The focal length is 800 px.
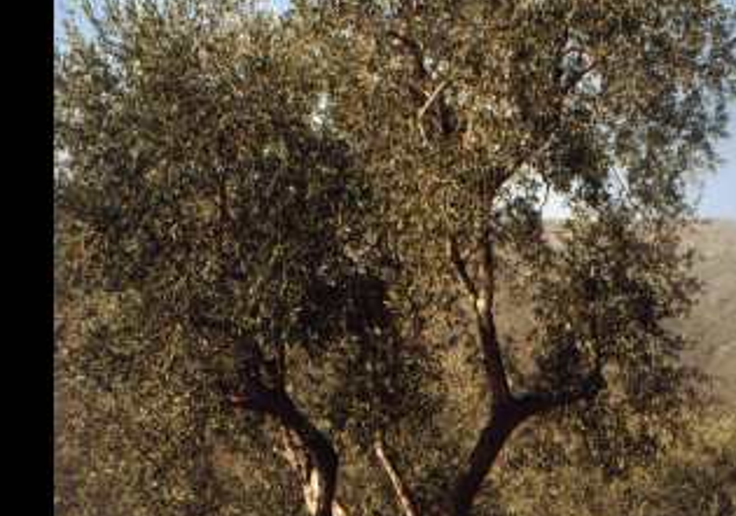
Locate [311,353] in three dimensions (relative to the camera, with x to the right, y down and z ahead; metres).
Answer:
(-0.93, 1.59, 13.42)

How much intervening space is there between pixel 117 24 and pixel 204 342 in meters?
5.32

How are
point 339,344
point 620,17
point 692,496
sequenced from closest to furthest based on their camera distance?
point 620,17 < point 339,344 < point 692,496

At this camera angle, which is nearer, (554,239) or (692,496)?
(554,239)

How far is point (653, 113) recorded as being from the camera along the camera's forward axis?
12.4 m

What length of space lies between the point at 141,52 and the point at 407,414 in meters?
7.45

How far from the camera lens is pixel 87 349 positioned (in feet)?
43.4

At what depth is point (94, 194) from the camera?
41.8ft

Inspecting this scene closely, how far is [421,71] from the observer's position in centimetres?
1274

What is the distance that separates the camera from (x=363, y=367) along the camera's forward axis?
44.9ft

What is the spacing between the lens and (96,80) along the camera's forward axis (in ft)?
42.3

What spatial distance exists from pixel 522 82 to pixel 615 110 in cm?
161

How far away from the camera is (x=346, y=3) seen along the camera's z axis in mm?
12609

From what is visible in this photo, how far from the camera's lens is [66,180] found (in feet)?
42.5

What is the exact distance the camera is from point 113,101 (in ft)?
42.4

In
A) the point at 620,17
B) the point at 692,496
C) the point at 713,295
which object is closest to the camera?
the point at 620,17

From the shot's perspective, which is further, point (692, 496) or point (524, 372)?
point (692, 496)

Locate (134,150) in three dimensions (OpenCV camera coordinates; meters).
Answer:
(-3.56, -1.64, 12.42)

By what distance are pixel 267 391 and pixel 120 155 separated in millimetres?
4537

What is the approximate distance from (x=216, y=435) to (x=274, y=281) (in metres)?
3.75

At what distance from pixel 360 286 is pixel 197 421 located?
11.1 ft

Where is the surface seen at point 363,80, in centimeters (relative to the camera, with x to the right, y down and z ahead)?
(-7, -277, 1249)
